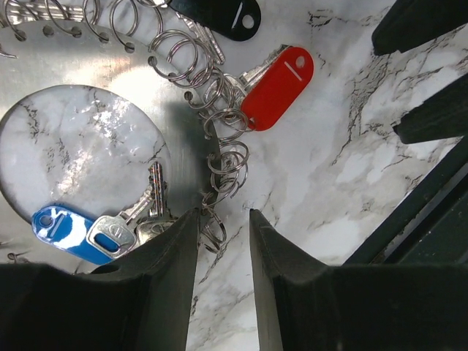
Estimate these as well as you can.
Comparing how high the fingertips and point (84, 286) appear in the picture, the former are higher.
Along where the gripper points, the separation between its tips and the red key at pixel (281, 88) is 5 centimetres.
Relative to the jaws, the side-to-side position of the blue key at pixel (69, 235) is 8 centimetres left.
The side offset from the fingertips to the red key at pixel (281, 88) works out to 3 centimetres right.
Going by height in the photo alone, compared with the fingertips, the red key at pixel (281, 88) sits higher.
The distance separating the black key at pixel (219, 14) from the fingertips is 10 centimetres.
